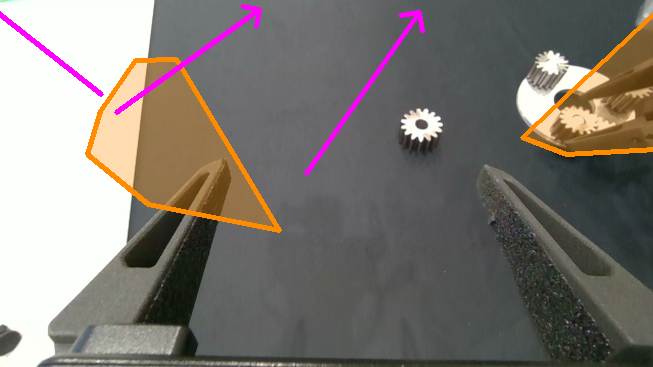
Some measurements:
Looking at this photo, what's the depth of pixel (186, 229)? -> The picture puts pixel (186, 229) at a depth of 8.6 cm.
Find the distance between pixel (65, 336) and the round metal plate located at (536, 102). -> The Euclidean distance from pixel (65, 336) to the round metal plate located at (536, 102) measures 52.4 cm.
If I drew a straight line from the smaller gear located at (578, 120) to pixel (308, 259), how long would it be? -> Between the smaller gear located at (578, 120) and pixel (308, 259), the distance is 35.3 cm.
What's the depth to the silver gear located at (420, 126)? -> The range from the camera to the silver gear located at (420, 126) is 41.5 cm.
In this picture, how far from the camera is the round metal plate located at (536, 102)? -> From the lens, the round metal plate located at (536, 102) is about 44.3 cm away.
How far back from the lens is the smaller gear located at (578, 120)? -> The range from the camera to the smaller gear located at (578, 120) is 38.4 cm.
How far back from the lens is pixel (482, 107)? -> Relative to the camera, pixel (482, 107) sits at a depth of 45.2 cm.
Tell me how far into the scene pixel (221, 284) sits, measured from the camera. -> Pixel (221, 284) lies at roughly 36.0 cm from the camera.
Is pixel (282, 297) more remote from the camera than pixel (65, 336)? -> yep
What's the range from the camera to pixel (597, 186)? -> Pixel (597, 186) lies at roughly 38.6 cm from the camera.
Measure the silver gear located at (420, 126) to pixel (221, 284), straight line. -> As the crow flies, the silver gear located at (420, 126) to pixel (221, 284) is 30.0 cm.
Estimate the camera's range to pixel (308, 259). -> Pixel (308, 259) lies at roughly 36.7 cm from the camera.
